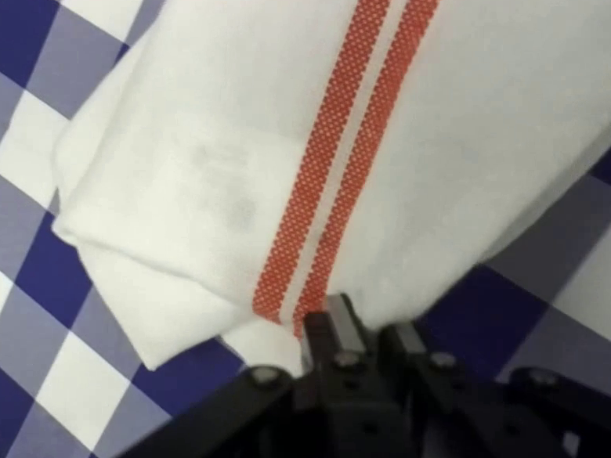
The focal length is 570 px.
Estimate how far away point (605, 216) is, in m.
0.19
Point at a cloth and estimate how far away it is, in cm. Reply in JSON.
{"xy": [221, 168], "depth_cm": 17.5}
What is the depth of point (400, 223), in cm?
16.1
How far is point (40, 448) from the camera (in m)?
0.30
